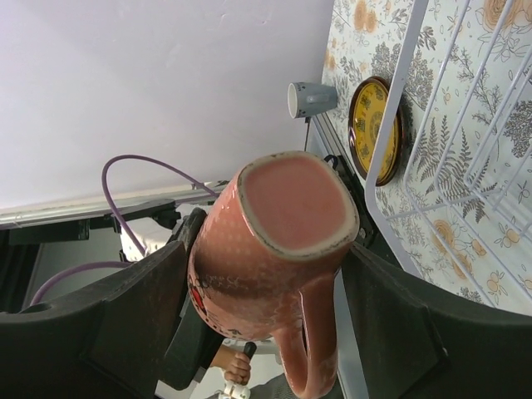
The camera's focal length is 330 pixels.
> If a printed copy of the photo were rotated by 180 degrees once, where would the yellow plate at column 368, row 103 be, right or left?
left
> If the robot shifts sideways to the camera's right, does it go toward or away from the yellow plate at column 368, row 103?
toward
